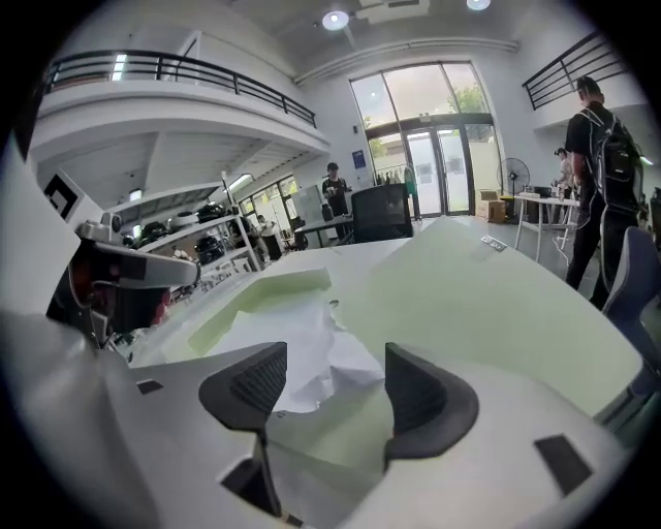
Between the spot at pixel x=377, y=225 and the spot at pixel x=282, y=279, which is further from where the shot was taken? spot at pixel x=377, y=225
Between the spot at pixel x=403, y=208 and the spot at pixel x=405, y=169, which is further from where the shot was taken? spot at pixel x=405, y=169
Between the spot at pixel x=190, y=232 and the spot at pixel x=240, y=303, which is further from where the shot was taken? spot at pixel x=190, y=232
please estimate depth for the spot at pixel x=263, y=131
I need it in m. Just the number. 2.15
